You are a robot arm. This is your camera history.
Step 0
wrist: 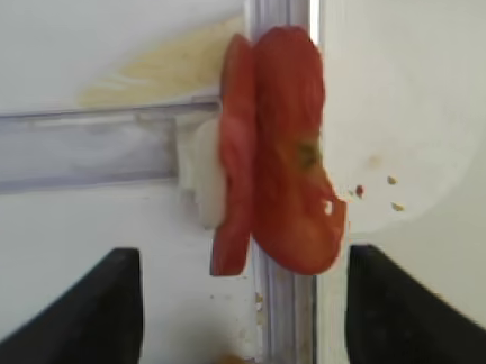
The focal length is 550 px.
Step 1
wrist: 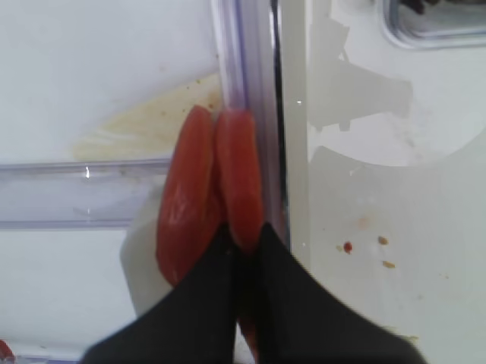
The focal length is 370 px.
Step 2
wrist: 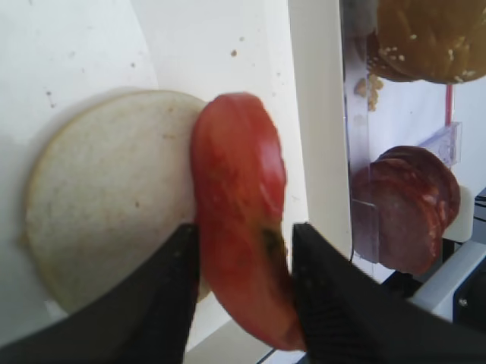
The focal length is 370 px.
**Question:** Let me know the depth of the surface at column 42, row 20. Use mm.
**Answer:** 117 mm

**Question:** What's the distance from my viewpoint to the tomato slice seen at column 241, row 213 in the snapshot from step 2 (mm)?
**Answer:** 116 mm

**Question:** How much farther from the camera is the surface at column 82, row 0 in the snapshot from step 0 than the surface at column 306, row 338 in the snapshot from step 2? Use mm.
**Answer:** 116 mm

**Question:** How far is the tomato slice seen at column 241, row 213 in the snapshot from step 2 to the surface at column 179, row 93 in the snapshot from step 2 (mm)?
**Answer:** 55 mm

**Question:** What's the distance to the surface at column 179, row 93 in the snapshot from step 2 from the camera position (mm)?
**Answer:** 141 mm

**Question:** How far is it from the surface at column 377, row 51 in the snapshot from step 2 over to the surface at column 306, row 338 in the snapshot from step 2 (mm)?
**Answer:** 145 mm

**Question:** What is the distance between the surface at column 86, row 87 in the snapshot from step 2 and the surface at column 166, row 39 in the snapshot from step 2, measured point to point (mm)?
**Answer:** 36 mm

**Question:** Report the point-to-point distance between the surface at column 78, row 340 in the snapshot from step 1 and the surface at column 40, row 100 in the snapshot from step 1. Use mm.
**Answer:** 147 mm

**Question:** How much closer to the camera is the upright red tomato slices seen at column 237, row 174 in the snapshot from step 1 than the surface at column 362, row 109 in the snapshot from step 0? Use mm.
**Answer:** 140 mm

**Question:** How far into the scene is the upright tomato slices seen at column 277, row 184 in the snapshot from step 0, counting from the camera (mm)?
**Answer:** 200 mm

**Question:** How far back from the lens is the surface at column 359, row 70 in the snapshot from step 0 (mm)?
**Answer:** 236 mm

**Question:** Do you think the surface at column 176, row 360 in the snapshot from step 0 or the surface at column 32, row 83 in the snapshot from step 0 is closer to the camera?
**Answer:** The surface at column 32, row 83 in the snapshot from step 0

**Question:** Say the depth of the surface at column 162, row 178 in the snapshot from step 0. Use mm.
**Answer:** 245 mm

